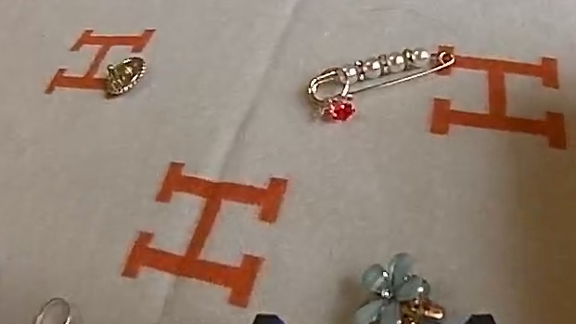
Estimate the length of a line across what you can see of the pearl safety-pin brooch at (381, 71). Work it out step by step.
True size ≈ 4.7 cm
Opposite edges: (313, 105), (428, 49)
Size in the image = √((428 - 313)² + (105 - 49)²) = 128 px
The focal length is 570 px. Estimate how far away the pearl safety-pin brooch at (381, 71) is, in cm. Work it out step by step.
Distance from the camera = focal length · true size / size in the image = 570 · 4.7 / 128 = 20.9 cm
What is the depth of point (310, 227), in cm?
16.8
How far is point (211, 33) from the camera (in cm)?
23.2
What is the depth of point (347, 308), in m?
0.151
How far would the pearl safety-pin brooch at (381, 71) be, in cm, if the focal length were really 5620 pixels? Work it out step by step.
Distance from the camera = focal length · true size / size in the image = 5620 · 4.7 / 128 = 206.4 cm
